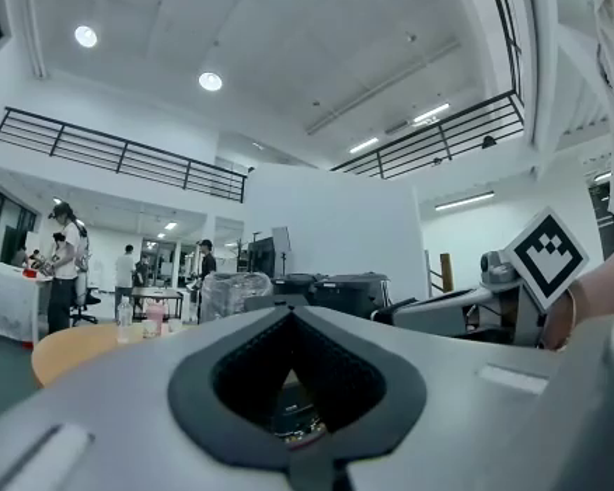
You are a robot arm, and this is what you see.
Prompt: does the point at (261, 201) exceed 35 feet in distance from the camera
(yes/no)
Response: no

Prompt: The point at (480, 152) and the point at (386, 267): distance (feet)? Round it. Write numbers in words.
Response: eleven feet

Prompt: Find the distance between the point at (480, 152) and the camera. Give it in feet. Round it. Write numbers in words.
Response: eleven feet

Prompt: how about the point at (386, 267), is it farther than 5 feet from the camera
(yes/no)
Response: yes

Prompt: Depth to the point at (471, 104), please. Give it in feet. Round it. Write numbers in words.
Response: seventeen feet

